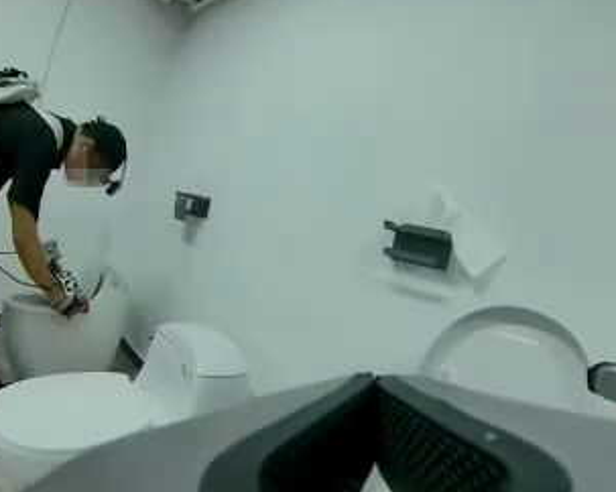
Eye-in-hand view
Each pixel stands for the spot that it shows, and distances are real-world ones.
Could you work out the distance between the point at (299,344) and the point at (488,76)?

42.3 inches

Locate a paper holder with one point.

(417,249)

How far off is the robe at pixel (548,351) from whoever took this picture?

robe not visible

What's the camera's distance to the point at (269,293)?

46.6 inches

